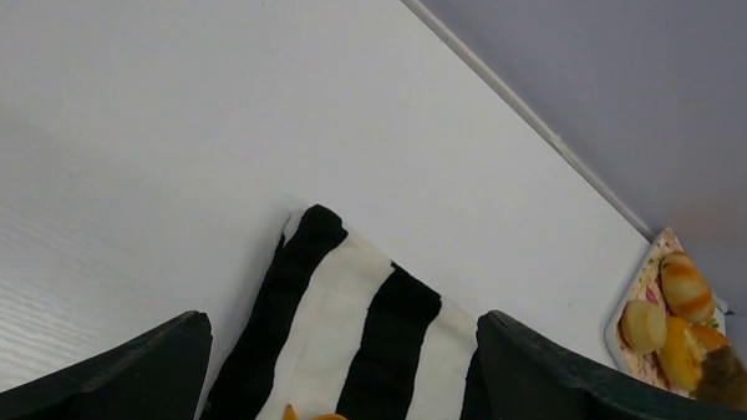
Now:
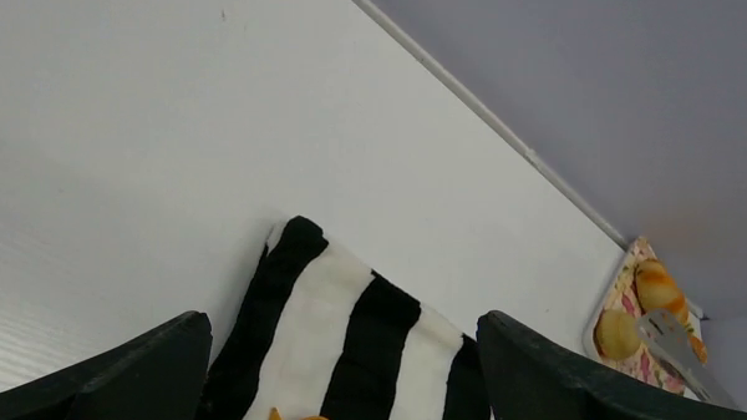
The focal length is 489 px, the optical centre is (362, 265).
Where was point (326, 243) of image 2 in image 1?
[345, 234]
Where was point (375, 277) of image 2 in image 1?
[395, 269]
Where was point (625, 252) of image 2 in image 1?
[651, 244]
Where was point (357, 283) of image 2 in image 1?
[377, 275]
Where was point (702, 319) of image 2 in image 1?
[727, 314]
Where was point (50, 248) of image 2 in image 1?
[59, 236]
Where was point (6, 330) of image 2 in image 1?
[14, 322]
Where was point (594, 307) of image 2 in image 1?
[617, 300]
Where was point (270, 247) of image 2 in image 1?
[287, 237]
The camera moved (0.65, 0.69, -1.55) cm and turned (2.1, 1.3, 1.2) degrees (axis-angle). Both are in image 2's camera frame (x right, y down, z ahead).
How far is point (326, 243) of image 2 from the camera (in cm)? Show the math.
Same point in image 1: (345, 234)
Lens distortion: small
Corrected for the turn = (345, 234) rotated by (-2.1, -1.3, -1.2) degrees = (333, 252)
Parallax in y = 252 - 243 = 9 px, too small to triangulate
Estimated depth ~ 36.8 cm
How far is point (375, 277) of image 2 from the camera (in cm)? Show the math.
Same point in image 1: (395, 269)
Lens distortion: small
Corrected for the turn = (395, 269) rotated by (-2.1, -1.3, -1.2) degrees = (384, 286)
Parallax in x = 384 - 375 = 9 px, too small to triangulate
Estimated depth ~ 39.8 cm
